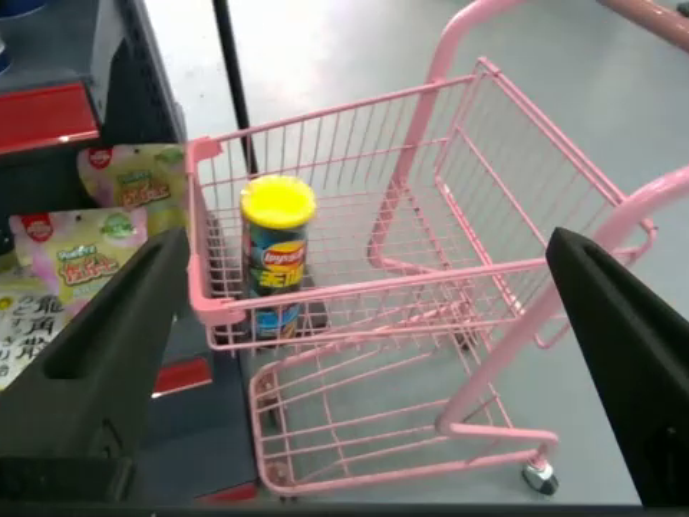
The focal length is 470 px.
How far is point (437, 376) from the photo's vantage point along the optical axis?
116.9cm

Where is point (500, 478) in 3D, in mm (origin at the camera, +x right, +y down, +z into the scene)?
(322, 460, 1016)

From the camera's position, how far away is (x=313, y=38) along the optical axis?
2412mm

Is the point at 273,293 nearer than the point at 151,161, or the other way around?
the point at 273,293

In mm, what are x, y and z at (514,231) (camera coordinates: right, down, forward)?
(536, -85, 1548)

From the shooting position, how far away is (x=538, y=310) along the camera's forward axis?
1.689 feet

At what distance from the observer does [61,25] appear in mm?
429

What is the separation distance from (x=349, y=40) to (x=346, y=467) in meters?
2.069

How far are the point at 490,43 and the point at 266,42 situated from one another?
1145mm

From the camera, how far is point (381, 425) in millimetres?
1095

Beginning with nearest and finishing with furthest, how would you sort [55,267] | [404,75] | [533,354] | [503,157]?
[55,267], [533,354], [503,157], [404,75]

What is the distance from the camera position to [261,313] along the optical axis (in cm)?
50.8

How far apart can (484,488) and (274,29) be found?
229.8 cm

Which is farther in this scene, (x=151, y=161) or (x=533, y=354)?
(x=533, y=354)

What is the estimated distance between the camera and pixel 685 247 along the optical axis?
153.3 cm

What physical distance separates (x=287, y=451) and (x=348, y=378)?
246 mm

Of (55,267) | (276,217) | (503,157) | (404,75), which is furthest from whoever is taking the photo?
(404,75)

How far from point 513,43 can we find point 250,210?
249.1 centimetres

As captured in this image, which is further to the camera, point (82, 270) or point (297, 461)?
point (297, 461)

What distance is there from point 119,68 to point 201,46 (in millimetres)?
1913

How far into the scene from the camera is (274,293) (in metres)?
0.493

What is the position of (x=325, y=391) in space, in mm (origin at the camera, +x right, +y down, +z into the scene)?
(-49, 311, 1127)

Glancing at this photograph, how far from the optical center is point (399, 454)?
1.052 meters
